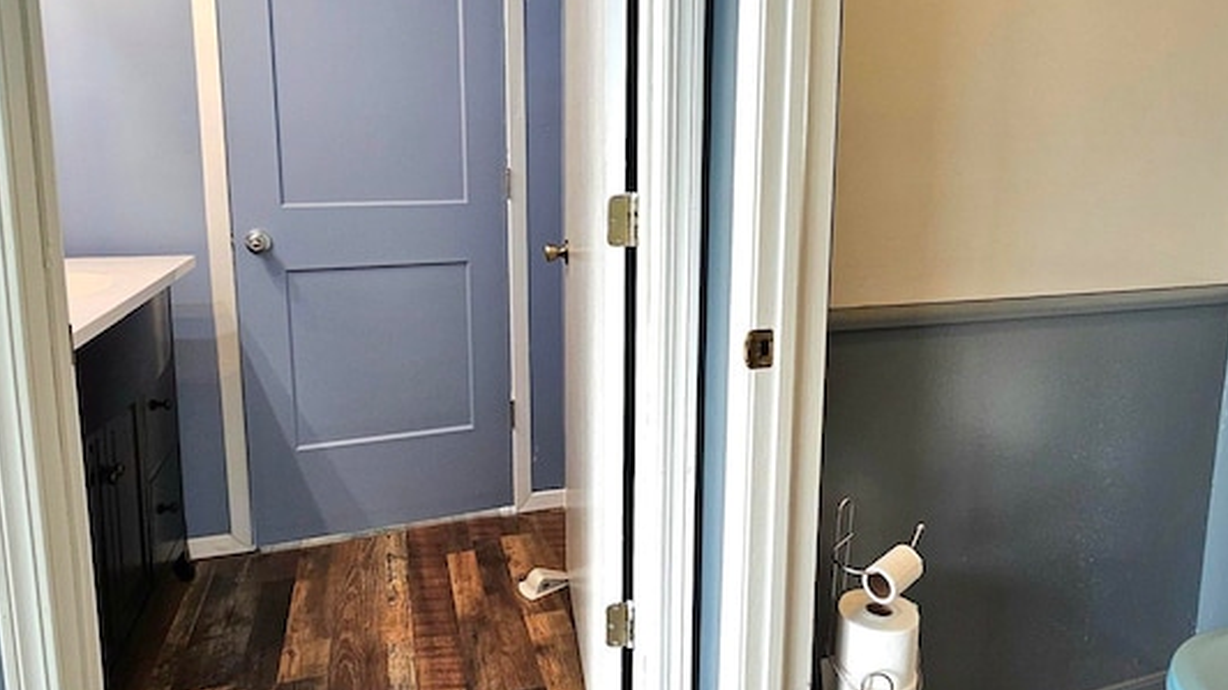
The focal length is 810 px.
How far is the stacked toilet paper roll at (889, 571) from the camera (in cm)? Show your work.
Opposite edges: (866, 595), (920, 554)
Real size ≈ 10.6 cm
Size in the image = √((920 − 866)² + (595 − 554)²) = 68 px
Distance from the camera = focal length × real size ÷ size in the image = 810 × 10.6 ÷ 68 = 126.3 cm
